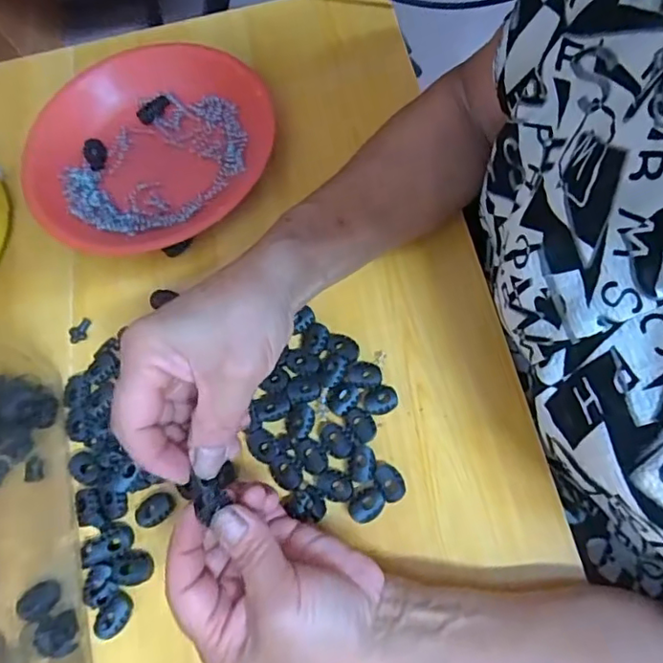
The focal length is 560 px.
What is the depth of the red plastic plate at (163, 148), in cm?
45.0
